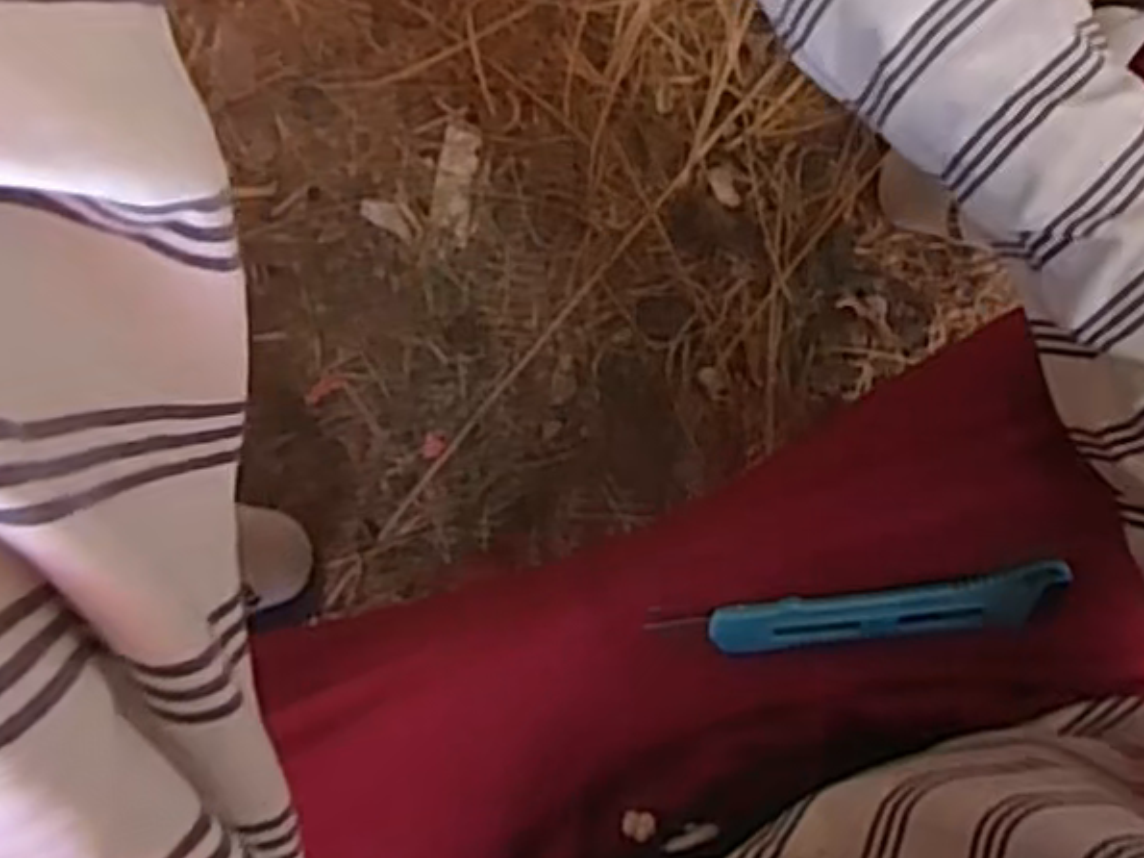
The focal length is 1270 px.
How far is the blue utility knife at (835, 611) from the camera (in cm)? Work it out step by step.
Edge pixels: (655, 630), (1074, 571)
Real span across the view ≈ 16.7 cm
Span in pixels = √((1074 − 655)² + (630 − 571)²) = 423 px
Distance = focal length × real span ÷ span in pixels = 1270 × 16.7 ÷ 423 = 50.1 cm
